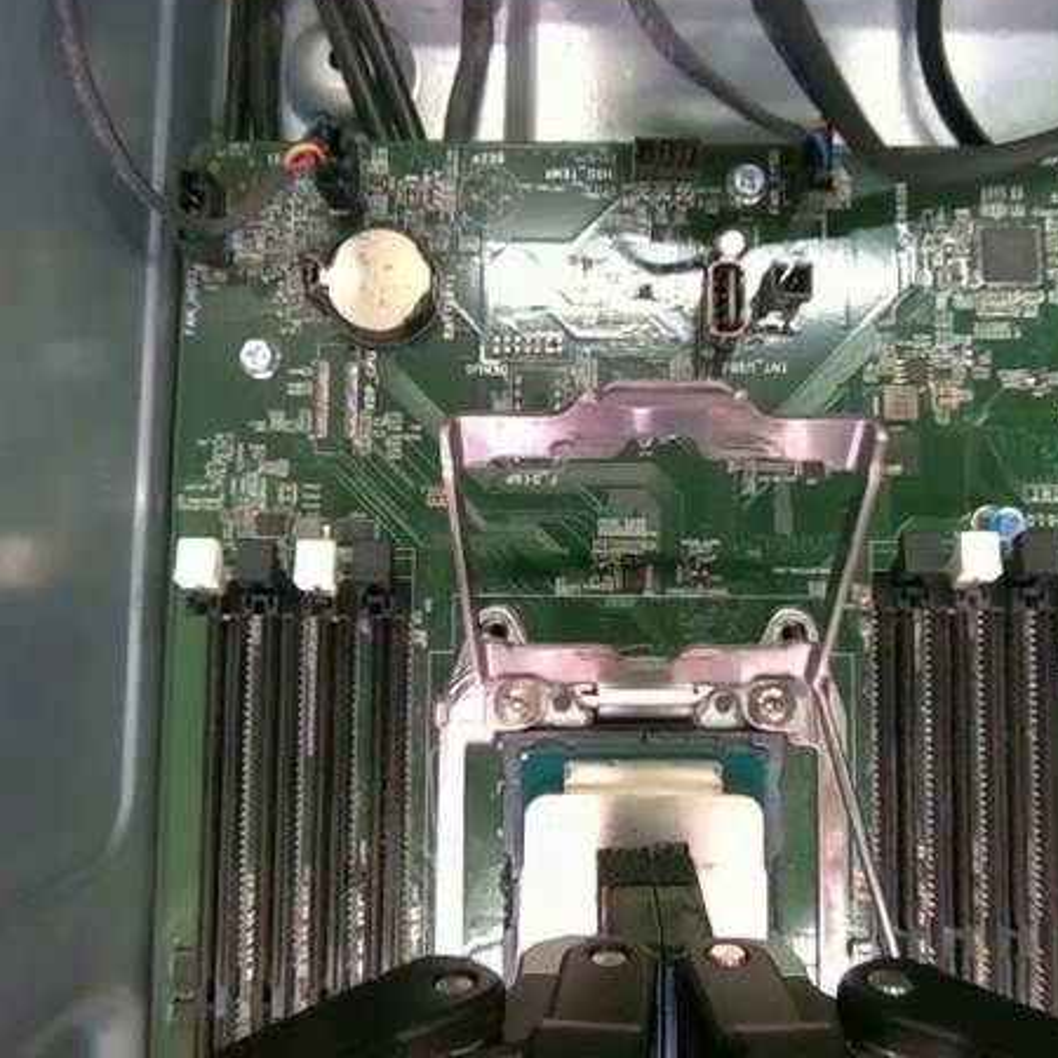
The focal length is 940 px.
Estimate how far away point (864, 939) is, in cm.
17.0
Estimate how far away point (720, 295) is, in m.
0.171
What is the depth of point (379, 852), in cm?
17.1
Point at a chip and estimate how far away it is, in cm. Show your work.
Pixel: (1009, 248)
Opposite edges: (981, 255), (1040, 255)
Size in the image = 1040 - 981 = 59 px
Physical size ~ 1.2 cm
Distance from the camera = focal length * physical size / size in the image = 940 * 1.2 / 59 = 19.1 cm
